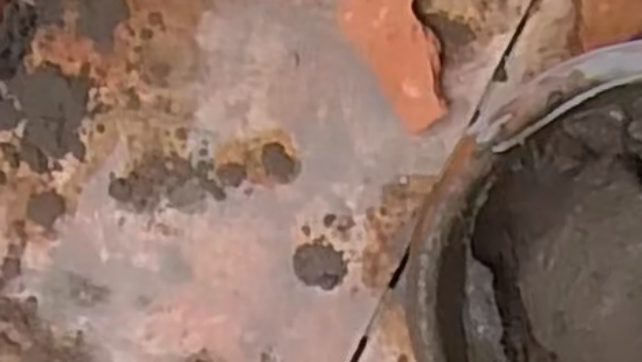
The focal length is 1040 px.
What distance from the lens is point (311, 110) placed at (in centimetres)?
71.7

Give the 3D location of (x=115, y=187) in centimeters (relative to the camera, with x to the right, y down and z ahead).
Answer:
(-14.2, 0.4, 73.9)

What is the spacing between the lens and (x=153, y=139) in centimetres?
73.2

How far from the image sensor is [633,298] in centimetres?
44.4

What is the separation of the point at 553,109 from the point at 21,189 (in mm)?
397

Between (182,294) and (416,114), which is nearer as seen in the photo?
(416,114)

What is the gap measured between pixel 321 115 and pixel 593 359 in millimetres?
314

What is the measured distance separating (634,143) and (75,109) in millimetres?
387

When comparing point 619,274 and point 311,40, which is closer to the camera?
point 619,274

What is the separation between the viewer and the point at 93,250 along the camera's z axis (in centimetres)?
74.3

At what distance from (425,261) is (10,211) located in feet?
1.112

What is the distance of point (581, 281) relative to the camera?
449mm

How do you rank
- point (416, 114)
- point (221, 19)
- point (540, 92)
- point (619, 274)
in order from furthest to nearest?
point (221, 19)
point (416, 114)
point (540, 92)
point (619, 274)

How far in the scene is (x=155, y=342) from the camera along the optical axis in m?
0.741

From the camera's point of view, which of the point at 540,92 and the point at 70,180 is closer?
the point at 540,92

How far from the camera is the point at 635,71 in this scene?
52.9 cm

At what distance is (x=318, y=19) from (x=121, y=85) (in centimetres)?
14.5

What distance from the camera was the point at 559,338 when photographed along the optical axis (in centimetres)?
46.0

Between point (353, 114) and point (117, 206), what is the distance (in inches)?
7.01

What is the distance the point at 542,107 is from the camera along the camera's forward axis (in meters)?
0.532

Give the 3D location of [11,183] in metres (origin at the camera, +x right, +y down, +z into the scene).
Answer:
(-0.215, 0.001, 0.749)

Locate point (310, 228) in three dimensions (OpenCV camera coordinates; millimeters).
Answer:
(-7, 33, 722)

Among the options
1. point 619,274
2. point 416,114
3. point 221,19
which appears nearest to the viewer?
point 619,274
